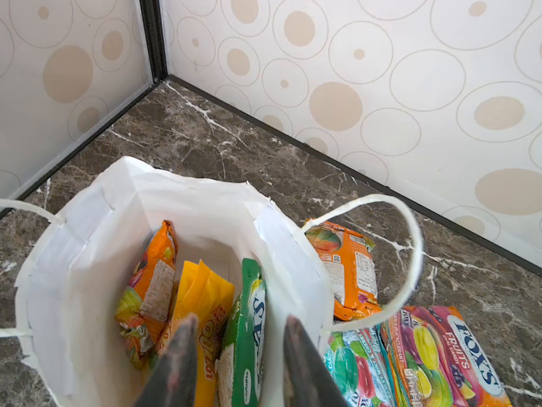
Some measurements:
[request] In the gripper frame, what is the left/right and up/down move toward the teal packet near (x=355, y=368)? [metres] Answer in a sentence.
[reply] To line the gripper up with the teal packet near (x=355, y=368) in its own frame, it should move 0.155 metres right and 0.305 metres down.
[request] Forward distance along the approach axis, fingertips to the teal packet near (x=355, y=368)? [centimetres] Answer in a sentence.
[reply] The fingertips would come level with the teal packet near (x=355, y=368) after a forward move of 17.0 centimetres.
